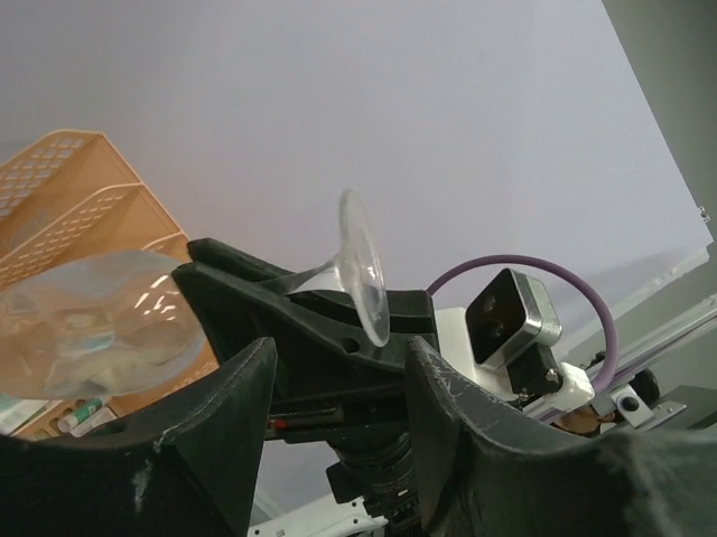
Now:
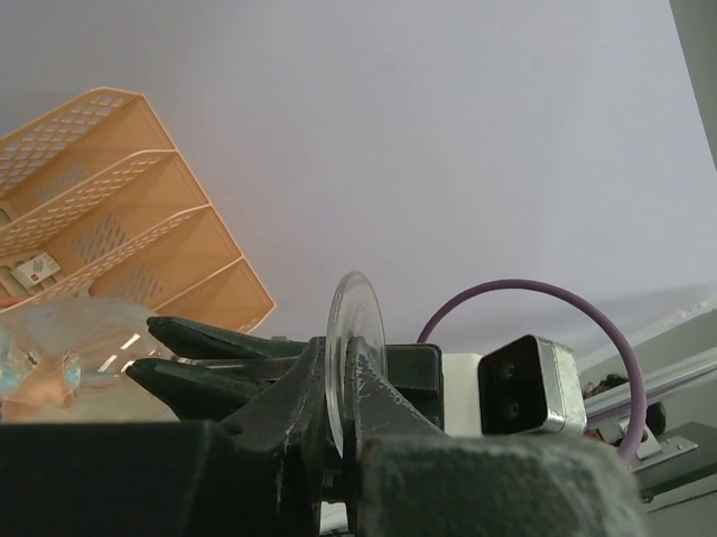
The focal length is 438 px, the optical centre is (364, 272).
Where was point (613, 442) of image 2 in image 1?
[608, 416]
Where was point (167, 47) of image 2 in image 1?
[122, 84]
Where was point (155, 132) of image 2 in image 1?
[118, 168]
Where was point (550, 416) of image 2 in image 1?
moved
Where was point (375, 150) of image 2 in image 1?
[339, 160]
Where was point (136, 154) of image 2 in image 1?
[101, 191]
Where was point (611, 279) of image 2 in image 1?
[583, 256]
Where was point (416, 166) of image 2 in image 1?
[380, 170]
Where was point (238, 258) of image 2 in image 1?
hidden
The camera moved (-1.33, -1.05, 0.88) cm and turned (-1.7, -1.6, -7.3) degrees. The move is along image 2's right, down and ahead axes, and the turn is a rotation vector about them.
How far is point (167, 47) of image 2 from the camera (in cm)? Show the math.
Same point in image 1: (122, 84)
Lens distortion: small
Corrected for the turn = (122, 84) rotated by (1.7, 1.6, 7.3) degrees = (161, 43)
Disparity in x = 161 - 167 = -6 px, too small to triangulate
Depth ~ 59.5 cm
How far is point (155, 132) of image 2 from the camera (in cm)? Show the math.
Same point in image 1: (118, 168)
Lens distortion: small
Corrected for the turn = (118, 168) rotated by (1.7, 1.6, 7.3) degrees = (148, 126)
Disparity in x = 148 - 155 = -7 px, too small to triangulate
Depth ~ 55.4 cm
